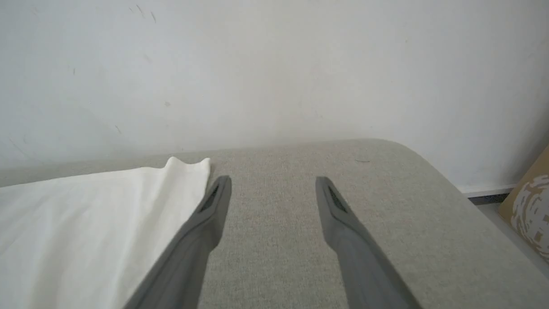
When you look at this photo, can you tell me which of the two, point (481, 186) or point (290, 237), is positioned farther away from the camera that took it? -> Point (481, 186)
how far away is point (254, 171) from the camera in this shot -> 12.1 inches
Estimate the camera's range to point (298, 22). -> 14.5 inches
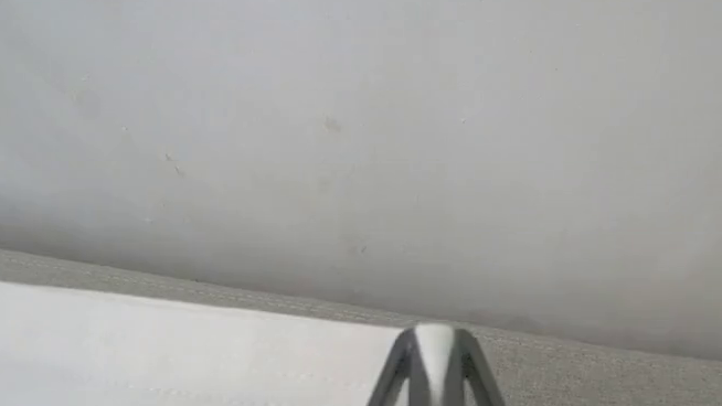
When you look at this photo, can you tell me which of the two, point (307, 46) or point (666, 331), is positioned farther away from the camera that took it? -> Point (666, 331)
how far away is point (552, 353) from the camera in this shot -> 10.4 inches
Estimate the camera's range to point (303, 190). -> 13.9 inches
